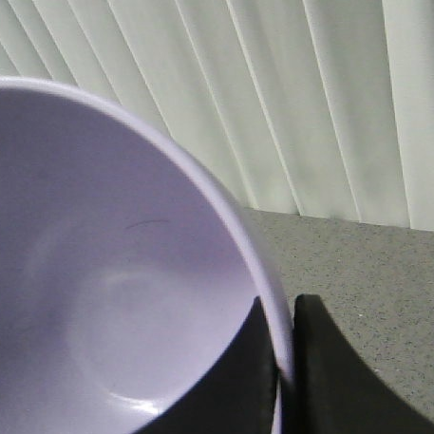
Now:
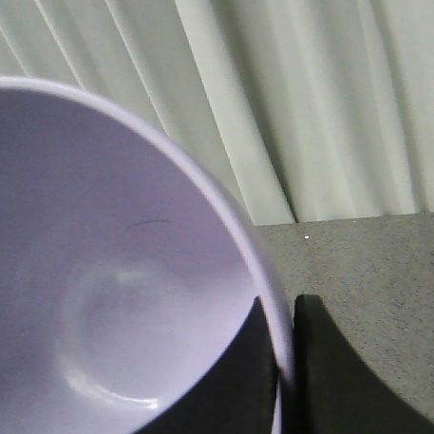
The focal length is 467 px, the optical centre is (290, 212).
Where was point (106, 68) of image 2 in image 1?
[272, 21]
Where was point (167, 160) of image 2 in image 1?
moved
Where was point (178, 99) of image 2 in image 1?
[351, 66]
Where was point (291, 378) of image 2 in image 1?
on the gripper
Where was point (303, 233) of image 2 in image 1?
out of view
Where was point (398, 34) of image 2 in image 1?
out of view
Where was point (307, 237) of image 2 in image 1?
out of view
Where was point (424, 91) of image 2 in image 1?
out of view
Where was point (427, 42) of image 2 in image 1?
out of view
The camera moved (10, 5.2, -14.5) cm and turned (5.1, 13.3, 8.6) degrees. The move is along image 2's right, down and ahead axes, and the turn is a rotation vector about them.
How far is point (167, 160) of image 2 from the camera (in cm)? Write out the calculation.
Match in image 1: it moved, so can't triangulate
Estimated depth ≈ 13.6 cm
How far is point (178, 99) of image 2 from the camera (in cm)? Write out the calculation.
Match in image 1: (351, 66)
Lens distortion: small
With the camera's turn undone = (351, 66) rotated by (-5.1, -13.3, -8.6) degrees = (223, 111)
Parallax in x = 223 - 178 = 45 px
Pixels from centre = 223 - 290 = -67 px
Depth = (focal length * move right - pixels from centre * move ahead) / parallax = (467 * 10 - (-67) * (-14.5)) / 45 = (4670 - 971.5) / 45 = 3698.5 / 45 = 82.2 cm
